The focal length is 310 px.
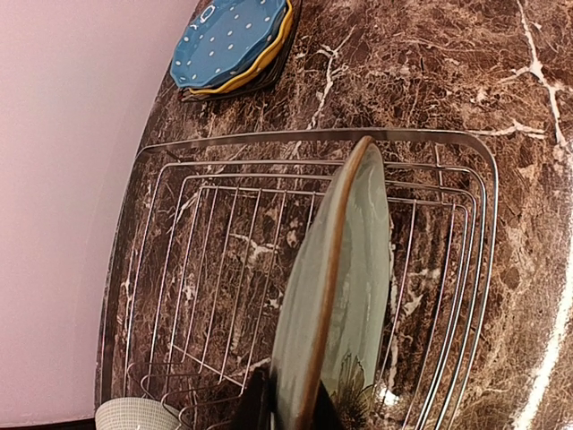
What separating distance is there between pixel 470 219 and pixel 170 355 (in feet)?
1.251

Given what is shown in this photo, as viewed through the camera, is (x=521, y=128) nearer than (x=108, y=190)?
Yes

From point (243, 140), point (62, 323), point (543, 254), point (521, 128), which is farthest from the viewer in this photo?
point (62, 323)

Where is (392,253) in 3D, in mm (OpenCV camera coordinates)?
(93, 30, 239)

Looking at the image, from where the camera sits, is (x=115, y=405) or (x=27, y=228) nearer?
(x=115, y=405)

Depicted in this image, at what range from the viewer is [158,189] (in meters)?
0.447

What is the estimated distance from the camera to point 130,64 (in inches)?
19.52

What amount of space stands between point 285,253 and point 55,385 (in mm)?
570

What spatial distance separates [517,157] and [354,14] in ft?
0.815

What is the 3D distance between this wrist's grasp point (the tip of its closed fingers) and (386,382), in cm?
17.3

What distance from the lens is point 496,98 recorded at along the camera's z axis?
207 millimetres

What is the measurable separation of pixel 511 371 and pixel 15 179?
0.662 metres

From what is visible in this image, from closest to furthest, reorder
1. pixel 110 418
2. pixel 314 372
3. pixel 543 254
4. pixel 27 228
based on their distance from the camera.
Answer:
1. pixel 314 372
2. pixel 543 254
3. pixel 110 418
4. pixel 27 228

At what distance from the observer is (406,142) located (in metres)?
0.250

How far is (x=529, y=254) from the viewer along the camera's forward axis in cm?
17.6

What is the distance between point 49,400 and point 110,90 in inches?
24.94

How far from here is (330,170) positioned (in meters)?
0.288

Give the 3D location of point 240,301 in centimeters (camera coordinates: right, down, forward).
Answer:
(-4.1, 9.1, 31.8)

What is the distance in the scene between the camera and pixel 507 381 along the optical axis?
163mm

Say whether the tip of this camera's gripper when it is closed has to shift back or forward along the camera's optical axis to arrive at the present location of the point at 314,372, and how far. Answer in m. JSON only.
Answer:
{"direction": "back", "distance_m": 0.021}

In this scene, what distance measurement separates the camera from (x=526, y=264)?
0.175 metres

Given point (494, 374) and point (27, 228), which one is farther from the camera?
point (27, 228)

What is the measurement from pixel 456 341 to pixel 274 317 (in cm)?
16.9

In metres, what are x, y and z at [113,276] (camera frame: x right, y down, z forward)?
(-0.296, 0.108, 0.487)

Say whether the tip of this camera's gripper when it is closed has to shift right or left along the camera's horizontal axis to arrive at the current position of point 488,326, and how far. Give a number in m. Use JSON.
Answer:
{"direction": "right", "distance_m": 0.155}

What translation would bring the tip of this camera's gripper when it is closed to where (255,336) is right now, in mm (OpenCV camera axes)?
(-26, 69, 205)

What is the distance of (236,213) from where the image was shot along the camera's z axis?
345 mm
